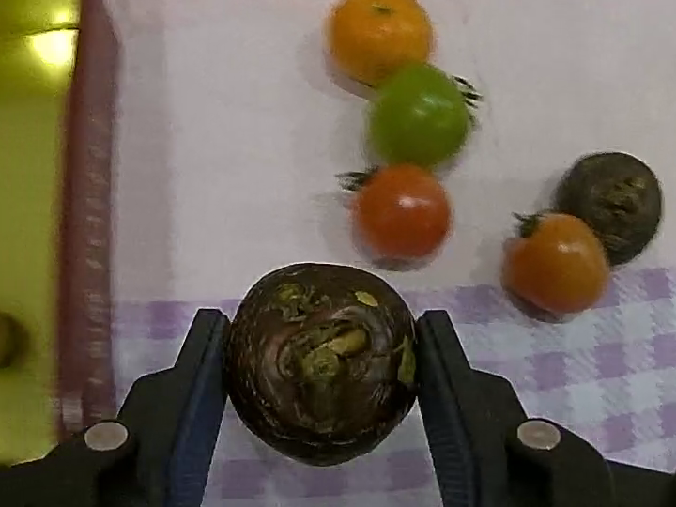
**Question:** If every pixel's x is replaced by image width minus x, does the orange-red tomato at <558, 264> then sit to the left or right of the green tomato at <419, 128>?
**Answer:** Left.

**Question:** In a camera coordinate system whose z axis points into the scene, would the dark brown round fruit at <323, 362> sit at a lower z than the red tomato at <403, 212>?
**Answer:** Yes.

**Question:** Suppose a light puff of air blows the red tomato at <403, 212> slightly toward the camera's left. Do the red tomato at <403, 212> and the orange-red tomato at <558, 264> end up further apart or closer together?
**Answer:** Further apart.

